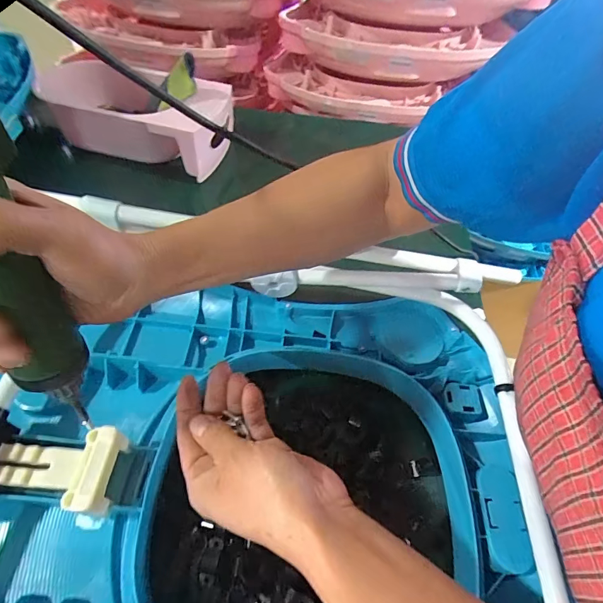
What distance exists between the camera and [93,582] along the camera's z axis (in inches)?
12.02

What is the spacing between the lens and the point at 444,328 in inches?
16.79

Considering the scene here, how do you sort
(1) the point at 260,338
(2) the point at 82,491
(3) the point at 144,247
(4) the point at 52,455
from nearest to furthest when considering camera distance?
(3) the point at 144,247 → (2) the point at 82,491 → (4) the point at 52,455 → (1) the point at 260,338

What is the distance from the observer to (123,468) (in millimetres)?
338

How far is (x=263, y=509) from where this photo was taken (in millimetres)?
216

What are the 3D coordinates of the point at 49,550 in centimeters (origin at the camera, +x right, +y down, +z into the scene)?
(-20.5, 20.2, 31.5)

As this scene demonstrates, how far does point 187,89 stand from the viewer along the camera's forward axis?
0.613 meters

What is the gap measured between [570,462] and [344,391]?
0.243 meters

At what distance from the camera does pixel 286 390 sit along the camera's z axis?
420 mm

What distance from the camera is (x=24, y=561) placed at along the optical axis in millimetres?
307

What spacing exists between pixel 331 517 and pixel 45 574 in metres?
0.253

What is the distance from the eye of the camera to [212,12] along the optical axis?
0.809m

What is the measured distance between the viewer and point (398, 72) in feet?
2.243

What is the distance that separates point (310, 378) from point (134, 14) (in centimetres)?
92.6

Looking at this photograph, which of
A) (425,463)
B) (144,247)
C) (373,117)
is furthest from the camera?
(373,117)

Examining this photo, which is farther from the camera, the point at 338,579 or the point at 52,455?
the point at 52,455

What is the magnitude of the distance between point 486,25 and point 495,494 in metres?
0.818

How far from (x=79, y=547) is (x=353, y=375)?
0.947ft

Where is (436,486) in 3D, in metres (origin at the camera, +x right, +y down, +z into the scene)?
(0.129, 0.178, 0.372)

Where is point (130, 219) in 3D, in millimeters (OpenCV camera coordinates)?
(-172, -82, 388)

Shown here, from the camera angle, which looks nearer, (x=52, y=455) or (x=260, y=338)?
(x=52, y=455)

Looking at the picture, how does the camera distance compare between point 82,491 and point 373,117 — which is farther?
point 373,117

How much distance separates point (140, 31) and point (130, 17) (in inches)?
1.34
